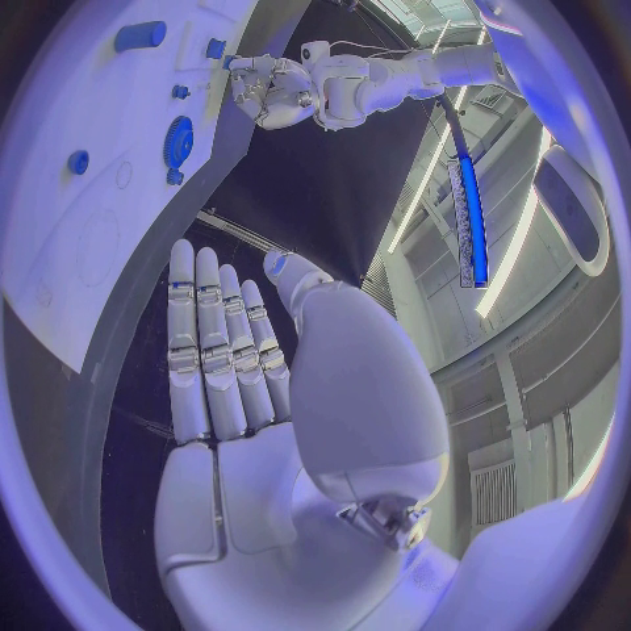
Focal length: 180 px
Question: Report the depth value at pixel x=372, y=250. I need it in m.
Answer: 1.265 metres.

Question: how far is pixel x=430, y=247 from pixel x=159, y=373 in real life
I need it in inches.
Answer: 127.0 inches.

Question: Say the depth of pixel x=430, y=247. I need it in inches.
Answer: 90.8 inches.

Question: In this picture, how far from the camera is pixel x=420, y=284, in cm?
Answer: 241.8 centimetres.

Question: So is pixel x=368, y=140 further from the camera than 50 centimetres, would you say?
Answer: Yes.

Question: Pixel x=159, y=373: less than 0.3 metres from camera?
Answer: No.

